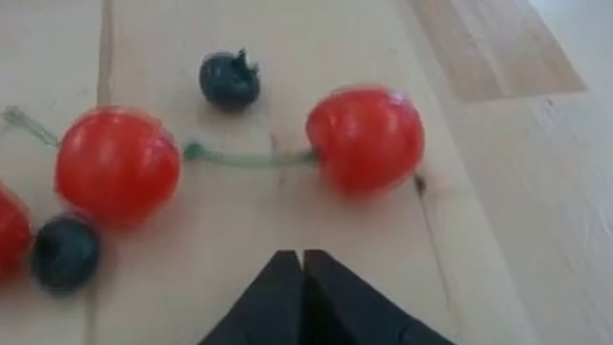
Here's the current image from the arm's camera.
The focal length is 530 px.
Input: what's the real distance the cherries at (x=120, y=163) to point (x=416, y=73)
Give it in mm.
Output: 88mm
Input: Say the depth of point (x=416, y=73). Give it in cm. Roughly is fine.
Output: 15cm
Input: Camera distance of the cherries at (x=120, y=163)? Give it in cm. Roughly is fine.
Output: 10cm
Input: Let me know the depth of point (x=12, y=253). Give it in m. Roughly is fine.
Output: 0.10m
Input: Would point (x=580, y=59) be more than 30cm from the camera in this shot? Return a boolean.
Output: false
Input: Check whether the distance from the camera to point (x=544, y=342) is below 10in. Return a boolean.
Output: true
